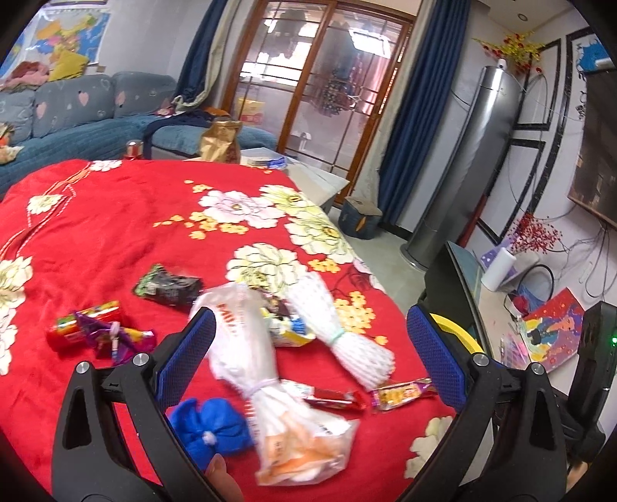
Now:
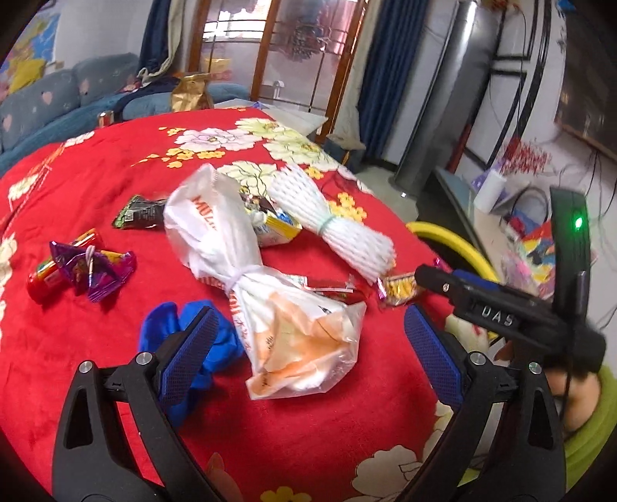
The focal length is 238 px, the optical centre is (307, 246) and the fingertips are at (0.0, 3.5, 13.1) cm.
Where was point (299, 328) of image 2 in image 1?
[303, 441]
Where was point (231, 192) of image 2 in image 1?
[255, 309]
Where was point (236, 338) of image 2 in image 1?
[248, 432]
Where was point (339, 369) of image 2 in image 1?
[330, 471]
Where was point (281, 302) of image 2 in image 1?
[291, 420]
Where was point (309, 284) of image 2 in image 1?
[314, 394]
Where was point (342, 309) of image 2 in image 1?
[339, 433]
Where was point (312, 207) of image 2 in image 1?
[325, 322]
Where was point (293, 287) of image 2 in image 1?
[301, 405]
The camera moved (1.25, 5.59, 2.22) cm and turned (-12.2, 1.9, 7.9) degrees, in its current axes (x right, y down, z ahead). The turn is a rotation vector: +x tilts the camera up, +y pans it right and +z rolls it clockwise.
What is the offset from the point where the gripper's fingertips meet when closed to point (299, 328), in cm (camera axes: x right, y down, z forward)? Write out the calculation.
In image 1: (303, 441)
Lens distortion: too large to triangulate
Depth ~ 11.4 cm
Right of the camera ~ -0.4 cm
Down from the camera ~ 4.1 cm
Offset = (right, down, depth) - fingertips = (-0.4, 4.1, 11.4) - (0.0, 3.5, 13.1) = (-0.4, 0.6, -1.7) cm
Would closing now pinch that exact spot? yes
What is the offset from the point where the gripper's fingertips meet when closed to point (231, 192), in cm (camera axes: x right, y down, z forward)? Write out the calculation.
In image 1: (255, 309)
Lens distortion: too large to triangulate
Depth ~ 16.5 cm
Right of the camera ~ -5.6 cm
Down from the camera ~ -3.9 cm
Offset = (right, down, depth) - fingertips = (-5.6, -3.9, 16.5) - (0.0, 3.5, 13.1) = (-5.6, -7.4, 3.4) cm
Would closing now pinch that exact spot? no
